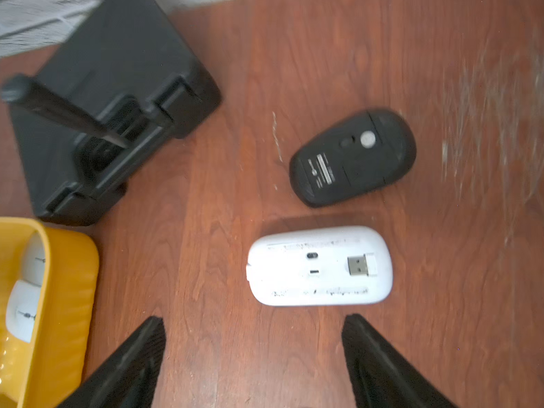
Assuming the white mouse near (325, 266) stays put, should the black mouse near (361, 154) be carried down or up in the picture to reach it? Answer in JSON. Answer: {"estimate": "down"}
In the frame, are the gripper jaws left or right of the white mouse near (325, 266)? Answer in JSON. Answer: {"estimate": "left"}
Horizontally speaking, would a leftward step take the gripper away from the black mouse near (361, 154)? Answer in JSON. Answer: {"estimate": true}
